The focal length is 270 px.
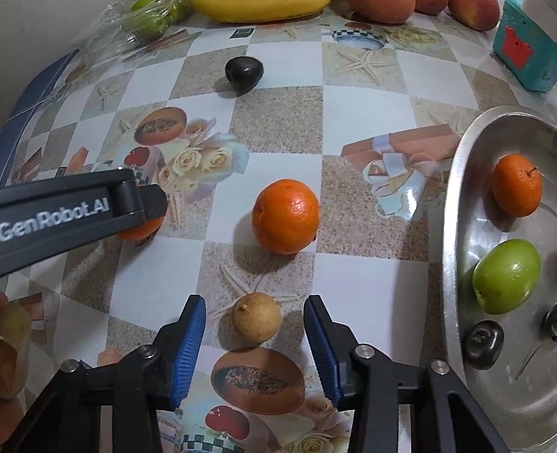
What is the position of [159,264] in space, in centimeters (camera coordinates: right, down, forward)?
(-7.6, 2.5, 15.7)

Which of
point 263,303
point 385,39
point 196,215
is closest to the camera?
point 263,303

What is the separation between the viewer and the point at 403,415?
0.355 ft

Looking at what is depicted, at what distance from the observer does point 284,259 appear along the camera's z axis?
147 mm

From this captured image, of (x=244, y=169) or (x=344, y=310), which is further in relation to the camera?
(x=244, y=169)

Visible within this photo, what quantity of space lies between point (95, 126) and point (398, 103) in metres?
0.283

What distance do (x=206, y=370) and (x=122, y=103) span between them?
255 mm

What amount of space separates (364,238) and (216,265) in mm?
87

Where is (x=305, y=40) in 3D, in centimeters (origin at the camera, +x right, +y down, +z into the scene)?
(2.9, -17.0, 19.8)

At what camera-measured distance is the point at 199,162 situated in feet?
0.572

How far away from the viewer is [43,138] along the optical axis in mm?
236

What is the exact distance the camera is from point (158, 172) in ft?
0.586

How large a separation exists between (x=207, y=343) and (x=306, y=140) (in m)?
0.140

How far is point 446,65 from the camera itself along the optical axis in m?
0.171

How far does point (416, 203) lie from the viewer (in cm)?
14.4

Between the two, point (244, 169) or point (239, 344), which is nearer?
point (239, 344)

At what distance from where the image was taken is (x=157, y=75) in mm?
218

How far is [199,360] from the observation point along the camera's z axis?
13.5 centimetres

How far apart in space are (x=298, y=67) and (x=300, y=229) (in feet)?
0.480

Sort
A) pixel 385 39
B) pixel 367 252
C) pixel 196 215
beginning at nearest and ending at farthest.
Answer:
pixel 367 252 < pixel 196 215 < pixel 385 39

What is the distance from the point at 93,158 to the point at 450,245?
11.07 inches

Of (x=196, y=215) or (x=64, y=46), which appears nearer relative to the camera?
(x=196, y=215)

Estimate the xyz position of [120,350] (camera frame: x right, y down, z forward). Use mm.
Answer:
(-106, 85, 142)
